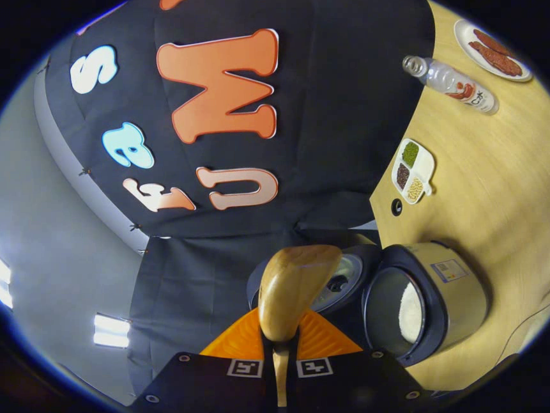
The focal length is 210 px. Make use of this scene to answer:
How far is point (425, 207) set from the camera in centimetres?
42.4

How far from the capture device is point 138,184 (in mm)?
755

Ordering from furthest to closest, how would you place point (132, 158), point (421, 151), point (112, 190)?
point (112, 190) > point (132, 158) > point (421, 151)

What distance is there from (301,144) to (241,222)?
22.10 inches

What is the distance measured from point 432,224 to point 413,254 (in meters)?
0.21

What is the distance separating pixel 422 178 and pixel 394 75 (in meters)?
0.32

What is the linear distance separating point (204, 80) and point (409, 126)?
1.904ft

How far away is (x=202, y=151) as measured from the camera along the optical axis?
0.63 metres

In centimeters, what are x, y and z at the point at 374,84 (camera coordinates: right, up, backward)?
(25.2, 35.9, -39.5)

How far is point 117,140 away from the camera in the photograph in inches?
21.75

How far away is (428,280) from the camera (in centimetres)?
20.8

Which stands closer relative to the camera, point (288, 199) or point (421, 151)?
point (421, 151)

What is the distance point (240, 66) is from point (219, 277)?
1035mm

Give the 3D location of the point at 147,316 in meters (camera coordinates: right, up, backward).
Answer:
(-0.741, -0.707, -0.855)

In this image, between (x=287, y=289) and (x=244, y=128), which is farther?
(x=244, y=128)

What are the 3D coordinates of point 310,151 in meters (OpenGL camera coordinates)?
(0.111, 0.197, -0.628)

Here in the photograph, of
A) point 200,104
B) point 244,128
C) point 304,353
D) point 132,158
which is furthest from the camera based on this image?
point 132,158

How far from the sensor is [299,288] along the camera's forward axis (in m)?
0.09

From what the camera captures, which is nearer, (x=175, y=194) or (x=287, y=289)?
(x=287, y=289)

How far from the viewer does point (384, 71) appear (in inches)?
13.89

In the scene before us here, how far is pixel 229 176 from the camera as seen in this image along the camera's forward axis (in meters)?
0.73

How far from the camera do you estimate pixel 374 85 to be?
398 millimetres

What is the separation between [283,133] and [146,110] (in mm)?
433
